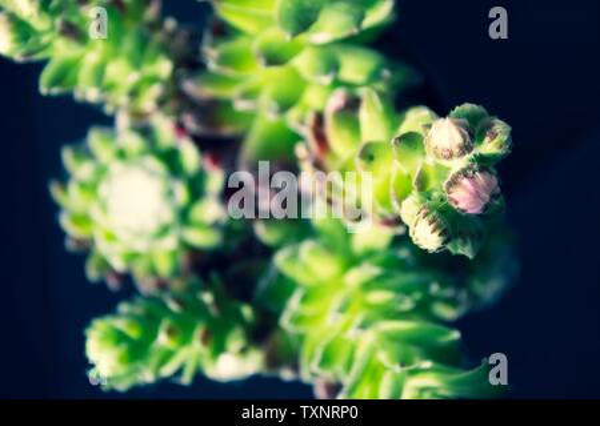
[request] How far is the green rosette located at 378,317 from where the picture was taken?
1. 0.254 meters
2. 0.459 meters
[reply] 1
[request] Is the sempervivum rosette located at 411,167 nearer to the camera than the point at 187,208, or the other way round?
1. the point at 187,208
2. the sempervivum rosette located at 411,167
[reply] 2
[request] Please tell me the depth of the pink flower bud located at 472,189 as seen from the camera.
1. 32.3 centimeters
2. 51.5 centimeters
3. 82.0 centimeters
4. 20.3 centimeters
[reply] 4
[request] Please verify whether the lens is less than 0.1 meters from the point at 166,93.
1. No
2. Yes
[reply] 1
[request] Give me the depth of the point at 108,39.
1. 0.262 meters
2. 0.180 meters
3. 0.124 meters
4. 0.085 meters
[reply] 1
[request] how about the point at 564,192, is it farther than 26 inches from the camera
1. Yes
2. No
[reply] 2
